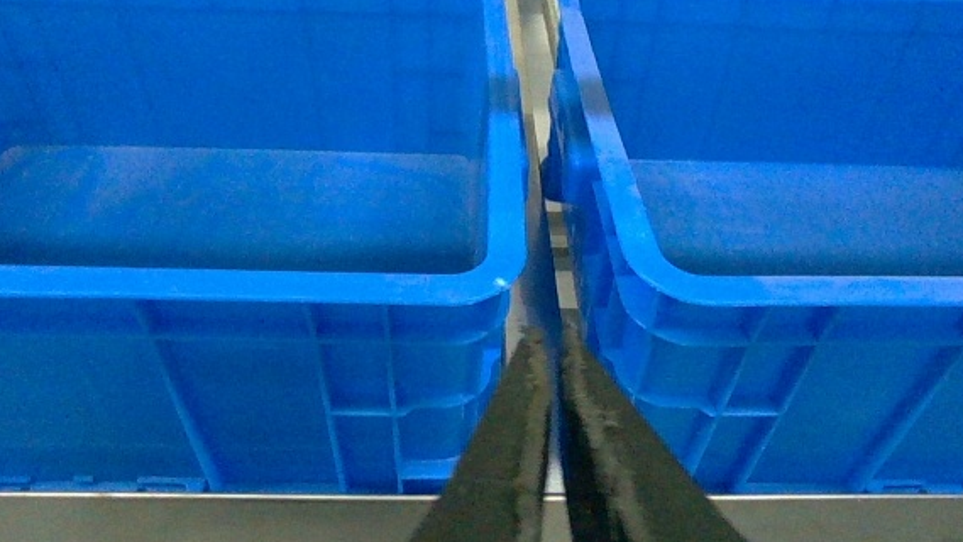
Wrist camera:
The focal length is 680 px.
- For alignment with the blue box seen at 231,248, is a rightward move of the end effector required? Return a boolean.
- false
- How far ahead along the tool axis is the blue box seen at 231,248 from the TCP? (Unit: m) Use a full sentence.
- In the gripper's forward direction, the gap from the tips to the blue box seen at 231,248 measures 0.338 meters.
